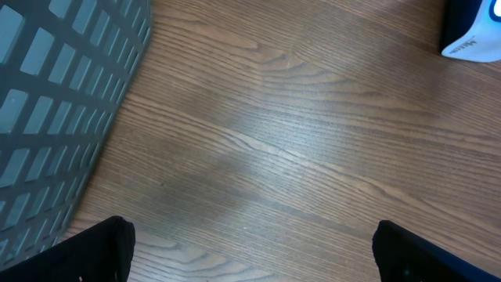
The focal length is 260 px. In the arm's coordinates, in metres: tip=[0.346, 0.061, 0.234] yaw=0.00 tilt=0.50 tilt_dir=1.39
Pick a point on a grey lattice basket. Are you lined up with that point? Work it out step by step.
Grey lattice basket: pixel (73, 41)
Spot straight below the gripper: (231, 173)
Gap right in the image ≈ -0.111 m
Gap up in the image ≈ 0.101 m
Image right, in the arm's axes = (cos(yaw), sin(yaw)) = (cos(0.00), sin(0.00)) = (1.000, 0.000)
Image up, in the arm's axes = (-sin(yaw), cos(yaw)) = (0.000, 1.000)
Move = gap right × image right + gap up × image up = -0.111 × (1.000, 0.000) + 0.101 × (0.000, 1.000) = (-0.111, 0.101) m
Target = tip + move = (0.346, 0.061) + (-0.111, 0.101) = (0.235, 0.162) m
Length of the move = √((-0.111)² + 0.101²) = 0.150 m
Lined up (within 0.02 m)? 0.150 ≥ 0.02, so no
